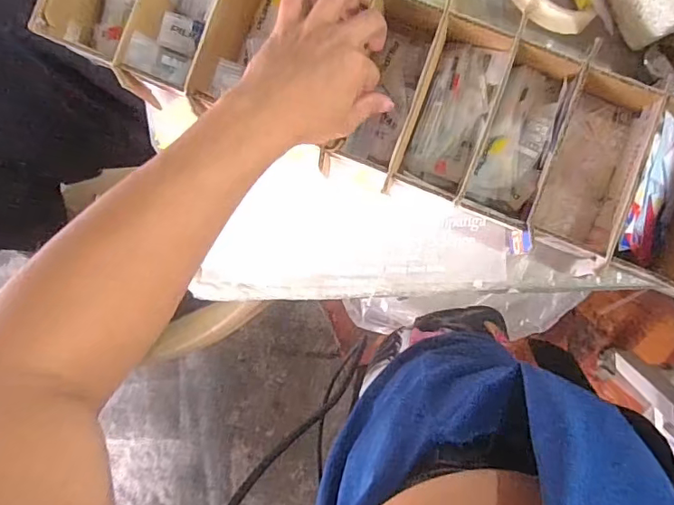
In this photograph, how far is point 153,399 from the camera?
151.8 cm

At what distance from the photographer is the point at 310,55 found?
35.0cm

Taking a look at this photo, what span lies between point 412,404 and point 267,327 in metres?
0.98

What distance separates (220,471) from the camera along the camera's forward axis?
4.905 feet

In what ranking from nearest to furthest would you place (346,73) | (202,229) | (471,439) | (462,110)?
(202,229), (346,73), (471,439), (462,110)

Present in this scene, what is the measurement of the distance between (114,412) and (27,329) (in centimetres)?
139.7

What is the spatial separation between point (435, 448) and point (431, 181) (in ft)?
0.79

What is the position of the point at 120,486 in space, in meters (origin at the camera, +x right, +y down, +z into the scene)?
(-0.583, 0.634, 1.573)

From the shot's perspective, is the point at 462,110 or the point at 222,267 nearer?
the point at 462,110

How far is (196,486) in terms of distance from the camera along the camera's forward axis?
1532 millimetres

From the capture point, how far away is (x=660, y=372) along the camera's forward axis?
1002 millimetres

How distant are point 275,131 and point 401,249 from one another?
8.47 inches

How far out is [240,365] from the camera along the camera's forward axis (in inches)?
56.36

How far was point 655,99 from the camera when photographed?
38.2cm

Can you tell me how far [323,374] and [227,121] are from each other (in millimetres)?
1111

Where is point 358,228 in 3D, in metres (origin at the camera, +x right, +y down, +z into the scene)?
(0.025, -0.027, 0.524)

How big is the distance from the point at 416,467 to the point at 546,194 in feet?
0.88

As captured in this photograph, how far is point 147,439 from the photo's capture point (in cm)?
154.7

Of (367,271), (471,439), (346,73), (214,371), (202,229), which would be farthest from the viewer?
(214,371)

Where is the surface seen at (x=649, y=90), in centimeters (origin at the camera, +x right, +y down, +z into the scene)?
(26.2, -13.5, 38.0)

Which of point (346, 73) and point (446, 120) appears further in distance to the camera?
point (446, 120)

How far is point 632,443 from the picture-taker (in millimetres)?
376
